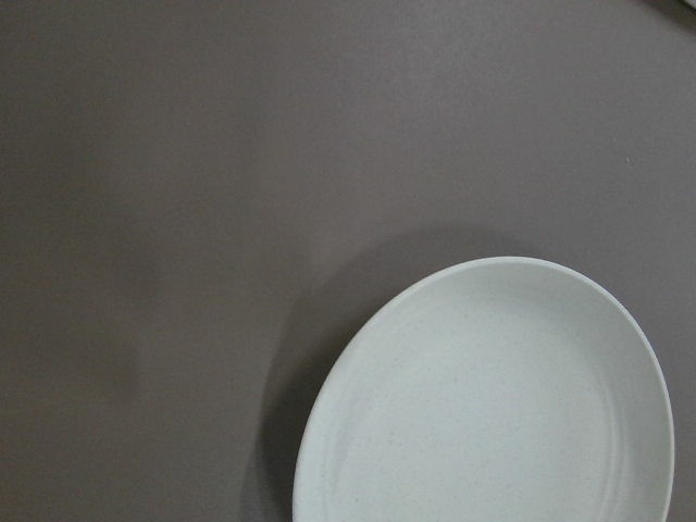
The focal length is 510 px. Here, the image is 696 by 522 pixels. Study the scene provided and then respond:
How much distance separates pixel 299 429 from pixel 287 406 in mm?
11

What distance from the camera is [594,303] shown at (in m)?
0.250

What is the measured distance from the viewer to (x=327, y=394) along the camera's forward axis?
0.200 m

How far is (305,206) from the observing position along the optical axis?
221mm

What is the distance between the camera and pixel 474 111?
24.8 centimetres

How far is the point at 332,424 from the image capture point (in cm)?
20.8

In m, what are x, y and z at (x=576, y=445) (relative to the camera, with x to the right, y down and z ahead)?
(0.118, 0.094, 0.260)

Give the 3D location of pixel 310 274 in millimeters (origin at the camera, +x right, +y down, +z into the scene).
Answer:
(-17, 5, 221)

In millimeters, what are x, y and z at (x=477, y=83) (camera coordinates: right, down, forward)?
(64, -89, 248)

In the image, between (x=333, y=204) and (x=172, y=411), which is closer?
(x=172, y=411)

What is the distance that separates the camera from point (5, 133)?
0.185m

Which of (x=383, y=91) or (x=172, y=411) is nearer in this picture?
(x=172, y=411)

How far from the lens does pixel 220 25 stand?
210 millimetres

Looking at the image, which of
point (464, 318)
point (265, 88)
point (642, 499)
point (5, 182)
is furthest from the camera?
point (642, 499)

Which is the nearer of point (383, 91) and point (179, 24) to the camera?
point (179, 24)

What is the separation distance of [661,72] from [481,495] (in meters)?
0.253

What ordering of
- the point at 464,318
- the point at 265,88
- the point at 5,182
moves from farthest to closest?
the point at 464,318 > the point at 265,88 > the point at 5,182

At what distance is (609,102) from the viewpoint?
275mm

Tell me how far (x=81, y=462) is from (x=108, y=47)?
16.0 cm

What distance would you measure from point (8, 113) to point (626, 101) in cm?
29.6

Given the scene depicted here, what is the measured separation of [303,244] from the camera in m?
0.220

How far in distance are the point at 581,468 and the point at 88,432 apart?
0.234 m

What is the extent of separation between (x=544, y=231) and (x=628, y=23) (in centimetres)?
13.0
